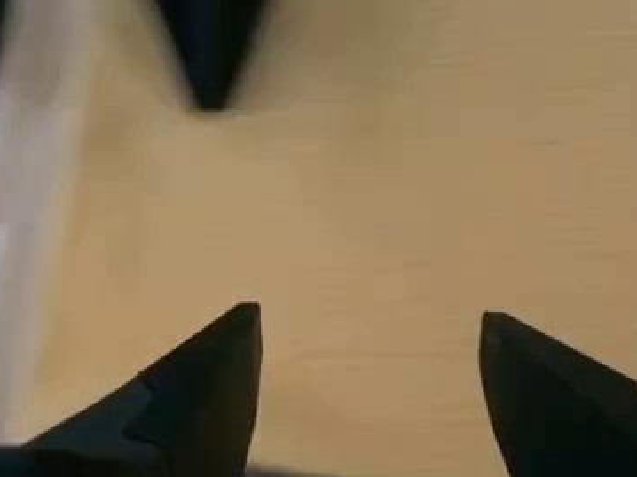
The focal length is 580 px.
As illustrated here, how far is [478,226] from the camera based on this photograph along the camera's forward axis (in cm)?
21.9

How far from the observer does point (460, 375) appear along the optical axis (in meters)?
0.206

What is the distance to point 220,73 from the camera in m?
0.244

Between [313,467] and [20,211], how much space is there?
19.5 centimetres

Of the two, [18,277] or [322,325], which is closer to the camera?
[322,325]

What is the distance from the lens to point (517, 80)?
0.748 ft

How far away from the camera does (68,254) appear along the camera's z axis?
0.896 feet

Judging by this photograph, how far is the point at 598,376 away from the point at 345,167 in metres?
0.174

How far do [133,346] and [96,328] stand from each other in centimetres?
2.2

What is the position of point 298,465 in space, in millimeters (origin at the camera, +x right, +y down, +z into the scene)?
(-7, 84, 214)

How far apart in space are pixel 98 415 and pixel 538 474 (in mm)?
61

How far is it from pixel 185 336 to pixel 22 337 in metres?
0.086

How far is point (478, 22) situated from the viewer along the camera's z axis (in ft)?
0.788

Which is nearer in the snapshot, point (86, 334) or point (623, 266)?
point (623, 266)

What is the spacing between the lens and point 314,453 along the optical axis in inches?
8.39

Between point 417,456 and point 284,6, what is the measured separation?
0.208 metres

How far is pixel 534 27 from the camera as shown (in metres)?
0.231

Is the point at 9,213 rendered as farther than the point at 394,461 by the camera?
Yes

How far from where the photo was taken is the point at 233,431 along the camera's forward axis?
8.2 centimetres

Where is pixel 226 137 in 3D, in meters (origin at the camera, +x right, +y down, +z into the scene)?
(-0.042, -0.047, 0.264)

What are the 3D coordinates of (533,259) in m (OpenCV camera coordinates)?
(0.078, 0.008, 0.210)
